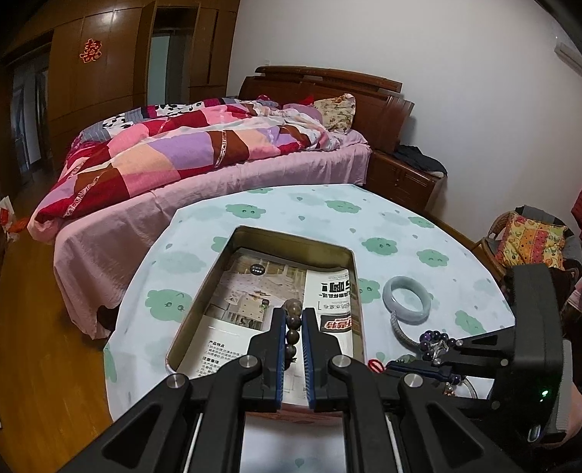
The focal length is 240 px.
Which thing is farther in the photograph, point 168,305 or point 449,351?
point 168,305

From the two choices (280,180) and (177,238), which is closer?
(177,238)

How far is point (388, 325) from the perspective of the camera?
9.71 inches

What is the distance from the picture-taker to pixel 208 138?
34.78 inches

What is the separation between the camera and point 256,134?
109.1 centimetres

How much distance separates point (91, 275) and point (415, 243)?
0.921 m

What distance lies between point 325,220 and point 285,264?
0.452ft

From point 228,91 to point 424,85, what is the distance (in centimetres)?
273.6

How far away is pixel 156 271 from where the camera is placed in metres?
0.253

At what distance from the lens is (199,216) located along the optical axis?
360mm

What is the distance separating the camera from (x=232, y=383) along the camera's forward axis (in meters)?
0.063

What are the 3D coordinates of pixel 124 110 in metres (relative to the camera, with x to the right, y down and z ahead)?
(-2.052, -1.618, 2.075)

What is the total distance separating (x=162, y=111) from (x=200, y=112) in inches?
33.98

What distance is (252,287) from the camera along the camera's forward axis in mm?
262

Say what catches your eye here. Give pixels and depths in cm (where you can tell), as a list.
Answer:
- patchwork quilt (174, 151): 76.6 cm
- brown wooden bead bracelet (291, 327)
- open pink tin box (356, 297): 22.7 cm

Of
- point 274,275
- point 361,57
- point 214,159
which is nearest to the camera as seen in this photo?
point 274,275

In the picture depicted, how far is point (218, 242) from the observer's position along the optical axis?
31.6 cm

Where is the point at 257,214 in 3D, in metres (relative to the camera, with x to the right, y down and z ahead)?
(-0.056, -0.037, 0.387)
